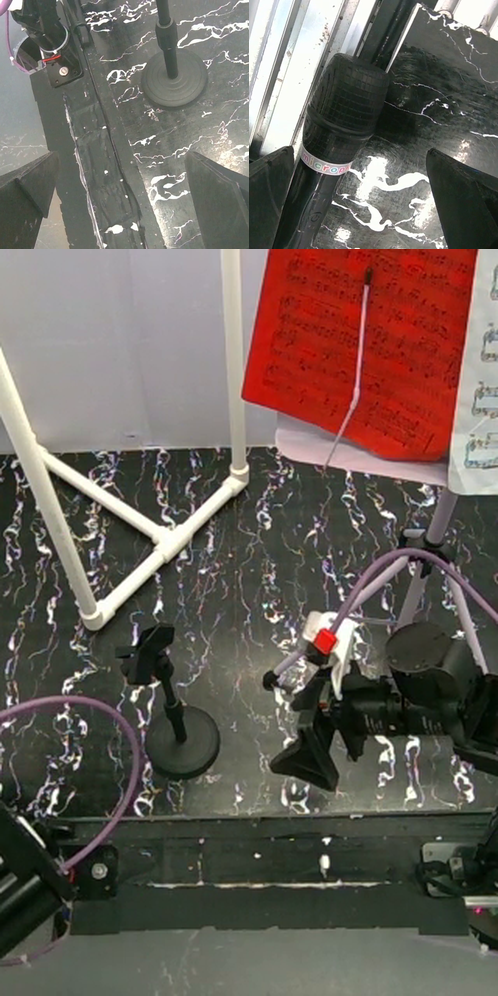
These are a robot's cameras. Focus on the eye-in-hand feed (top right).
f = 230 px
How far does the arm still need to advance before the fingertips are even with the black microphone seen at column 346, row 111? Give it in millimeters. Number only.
5
